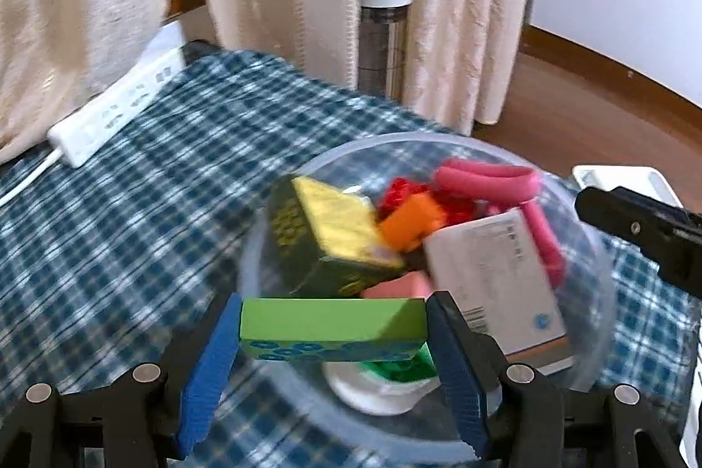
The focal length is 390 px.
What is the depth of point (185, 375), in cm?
7.7
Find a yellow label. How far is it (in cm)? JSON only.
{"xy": [323, 234], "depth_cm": 18.6}
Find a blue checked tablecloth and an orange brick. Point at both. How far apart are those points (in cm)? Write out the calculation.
Blue checked tablecloth: pixel (78, 272), depth ≈ 24.6 cm
Orange brick: pixel (412, 219), depth ≈ 22.1 cm
Difference in the image plane ≈ 24.4 cm
Depth difference = 24.6 - 22.1 = 2.5 cm
Total distance = √(difference in the image plane² + depth difference²) = √(24.4² + 2.5²) = 24.5 cm
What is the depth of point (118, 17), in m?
0.294
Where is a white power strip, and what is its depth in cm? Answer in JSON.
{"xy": [116, 108], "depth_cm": 36.0}
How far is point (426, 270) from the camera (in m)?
0.217
